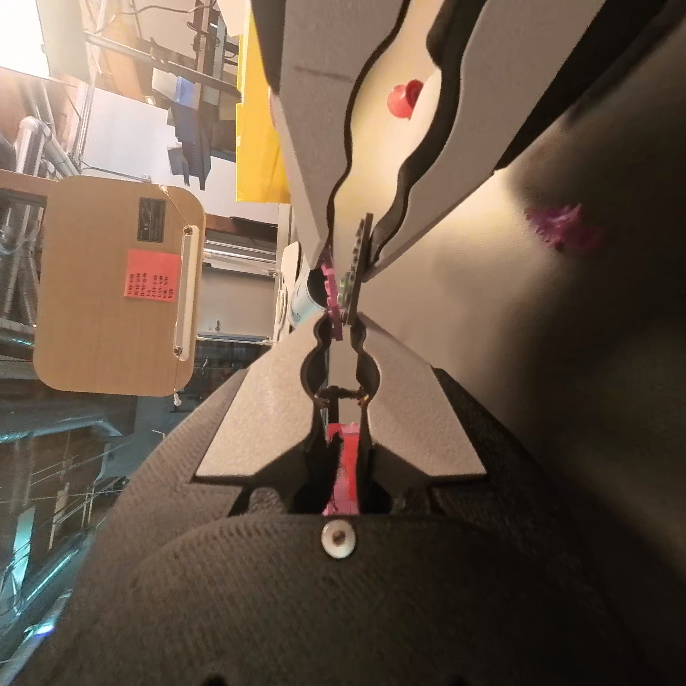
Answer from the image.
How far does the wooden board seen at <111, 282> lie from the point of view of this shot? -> 45.8 cm
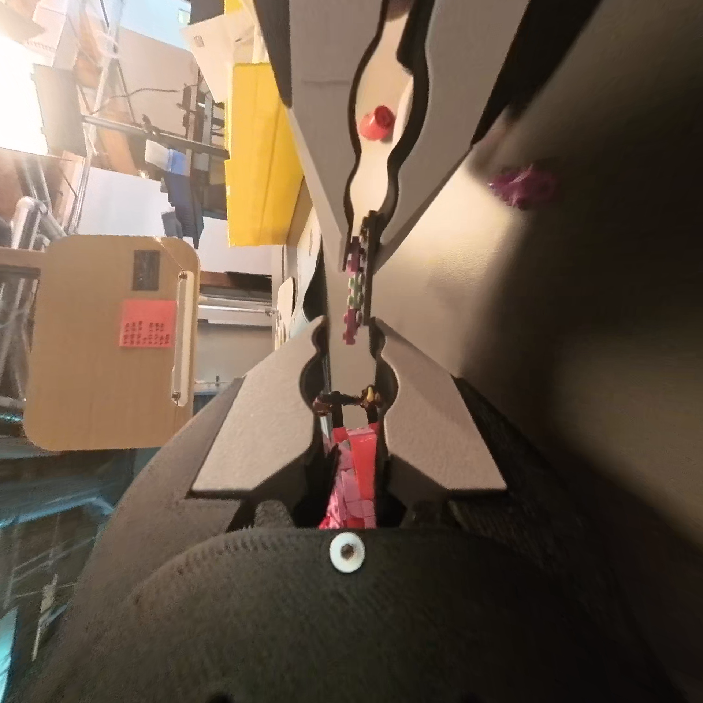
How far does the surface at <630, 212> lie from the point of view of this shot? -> 7.7 cm
